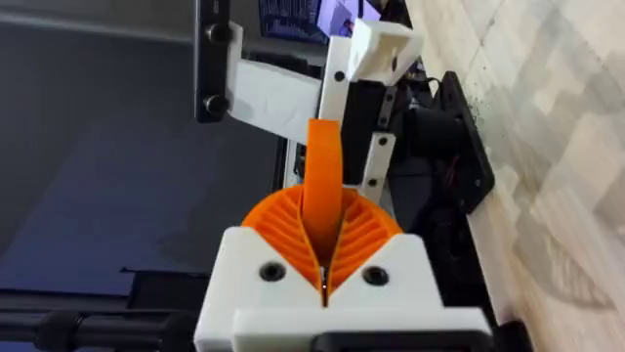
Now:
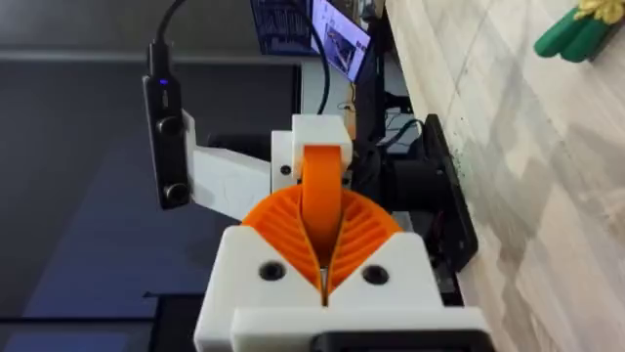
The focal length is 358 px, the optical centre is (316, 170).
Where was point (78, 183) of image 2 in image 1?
[57, 153]
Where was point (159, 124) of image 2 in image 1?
[208, 30]
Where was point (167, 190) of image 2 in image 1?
[207, 101]
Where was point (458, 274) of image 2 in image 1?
[469, 216]
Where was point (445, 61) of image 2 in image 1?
[469, 18]
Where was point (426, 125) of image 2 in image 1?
[443, 82]
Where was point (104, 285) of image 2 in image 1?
[79, 258]
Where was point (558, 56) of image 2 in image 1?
out of view
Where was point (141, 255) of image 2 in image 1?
[119, 231]
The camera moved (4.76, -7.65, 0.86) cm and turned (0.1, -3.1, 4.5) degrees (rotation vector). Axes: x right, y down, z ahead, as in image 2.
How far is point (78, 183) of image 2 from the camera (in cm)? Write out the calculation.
In image 1: (57, 153)
Lens distortion: small
Without the rotation = (57, 153) rotated by (-0.1, 3.1, -4.5) degrees = (85, 173)
Parallax in y = 173 - 183 = -10 px
Pixels from centre = 173 - 170 = 3 px
Depth = (focal length · move down - pixels from centre · move ahead) / parallax = (358 · (-7.65) - 3 · 0.86) / (-10) = (-2738.7 - 2.58) / (-10) = -2741.28 / (-10) = 274.1 cm
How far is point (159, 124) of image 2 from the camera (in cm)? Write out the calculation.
In image 1: (208, 30)
Lens distortion: small
Without the rotation = (208, 30) rotated by (-0.1, 3.1, -4.5) degrees = (218, 41)
Parallax in y = 41 - 124 = -83 px
Pixels from centre = 41 - 170 = -129 px
Depth = (focal length · move down - pixels from centre · move ahead) / parallax = (358 · (-7.65) - (-129) · 0.86) / (-83) = (-2738.7 - (-110.94)) / (-83) = -2627.76 / (-83) = 31.7 cm
